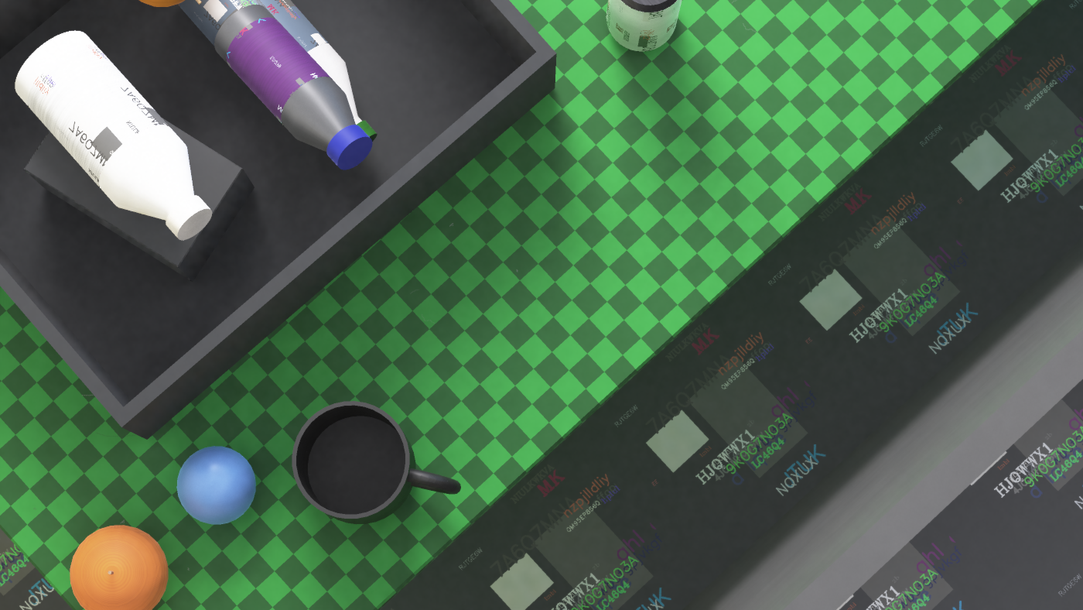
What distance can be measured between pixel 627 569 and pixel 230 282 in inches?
28.85

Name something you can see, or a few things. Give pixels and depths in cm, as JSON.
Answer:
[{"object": "bottle", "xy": [292, 84], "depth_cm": 180.7}]

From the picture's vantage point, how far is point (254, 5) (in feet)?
6.06

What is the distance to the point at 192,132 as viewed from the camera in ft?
6.35

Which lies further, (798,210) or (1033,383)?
(798,210)

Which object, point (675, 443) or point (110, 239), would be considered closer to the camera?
point (110, 239)

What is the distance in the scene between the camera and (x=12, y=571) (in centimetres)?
252.3

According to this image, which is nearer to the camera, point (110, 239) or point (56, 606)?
point (110, 239)

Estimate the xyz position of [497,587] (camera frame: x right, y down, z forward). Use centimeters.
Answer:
(-4.3, 27.4, 252.3)

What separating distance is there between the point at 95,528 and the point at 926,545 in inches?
37.17

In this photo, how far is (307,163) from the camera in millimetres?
1934

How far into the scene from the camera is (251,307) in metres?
1.80

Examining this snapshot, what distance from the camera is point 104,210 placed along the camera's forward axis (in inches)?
72.72

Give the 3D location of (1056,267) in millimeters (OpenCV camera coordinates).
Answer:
(487, -35, 2453)

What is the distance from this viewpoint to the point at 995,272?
2563 mm

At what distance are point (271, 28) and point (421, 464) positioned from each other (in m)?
0.34

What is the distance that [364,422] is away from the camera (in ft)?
6.27

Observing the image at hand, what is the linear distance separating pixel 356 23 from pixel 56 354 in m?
0.33
